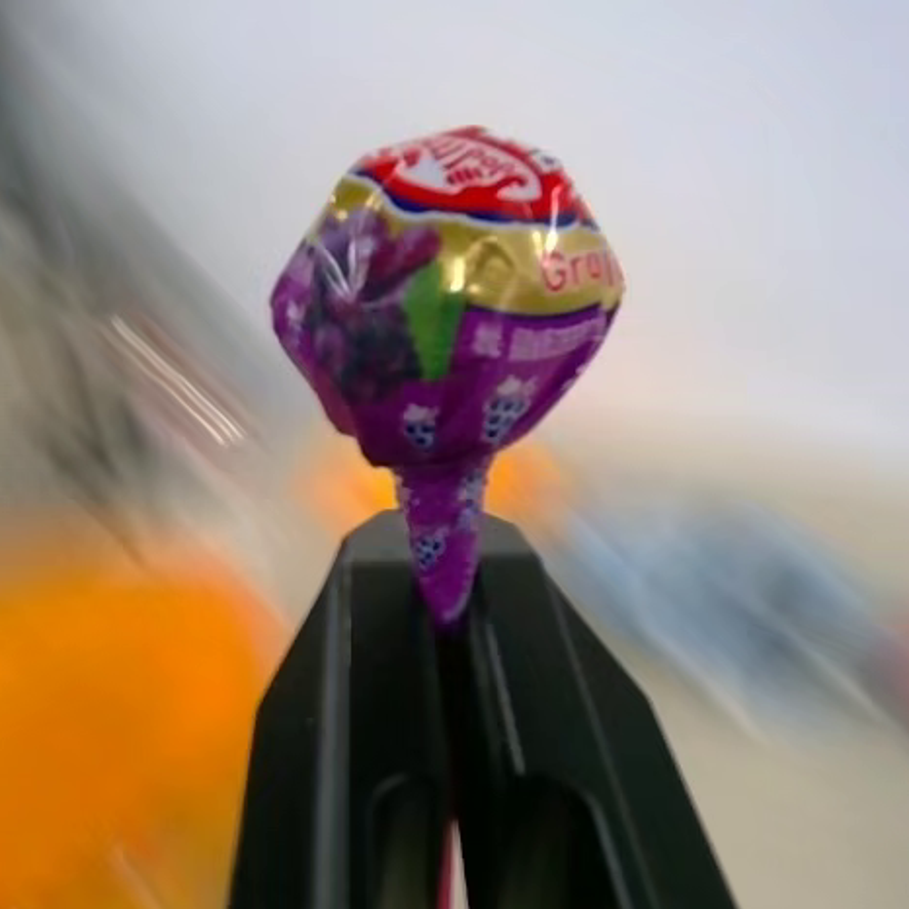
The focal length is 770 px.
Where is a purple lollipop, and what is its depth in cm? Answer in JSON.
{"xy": [445, 322], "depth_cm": 6.3}
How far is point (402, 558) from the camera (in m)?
0.076
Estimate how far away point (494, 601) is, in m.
0.069
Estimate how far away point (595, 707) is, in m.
0.063
